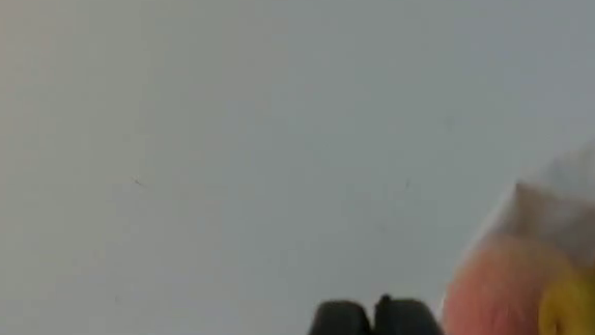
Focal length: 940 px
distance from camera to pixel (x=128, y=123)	68.3 centimetres
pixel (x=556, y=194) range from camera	50.2 centimetres
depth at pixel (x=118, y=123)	68.5 centimetres
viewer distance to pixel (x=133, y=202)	72.3 centimetres
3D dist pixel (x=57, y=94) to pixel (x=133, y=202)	10.2 centimetres
